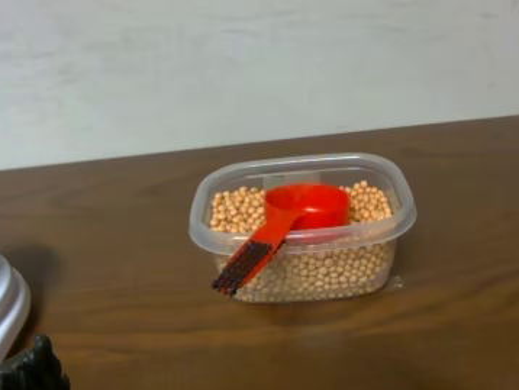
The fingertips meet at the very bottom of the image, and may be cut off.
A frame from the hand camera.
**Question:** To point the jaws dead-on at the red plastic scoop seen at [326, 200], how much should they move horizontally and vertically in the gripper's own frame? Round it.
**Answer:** Right: 0.03 m, then down: 0.07 m

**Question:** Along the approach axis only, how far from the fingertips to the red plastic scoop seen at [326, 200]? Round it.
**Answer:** 0.25 m

